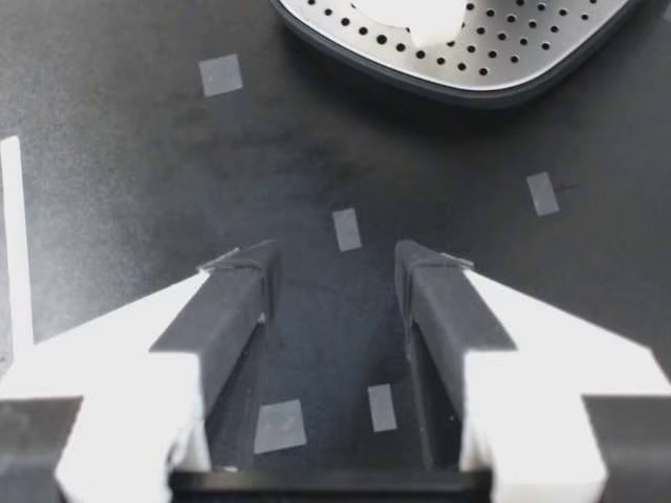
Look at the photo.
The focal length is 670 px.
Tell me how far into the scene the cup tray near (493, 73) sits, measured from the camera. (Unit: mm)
Around 279 millimeters
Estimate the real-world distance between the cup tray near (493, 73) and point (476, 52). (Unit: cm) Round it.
Around 1 centimeter
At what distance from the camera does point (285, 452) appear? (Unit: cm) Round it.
Around 28 centimeters
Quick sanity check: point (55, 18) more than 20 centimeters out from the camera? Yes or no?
Yes
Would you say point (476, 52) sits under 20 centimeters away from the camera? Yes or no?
No
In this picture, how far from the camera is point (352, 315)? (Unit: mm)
Around 295 millimeters
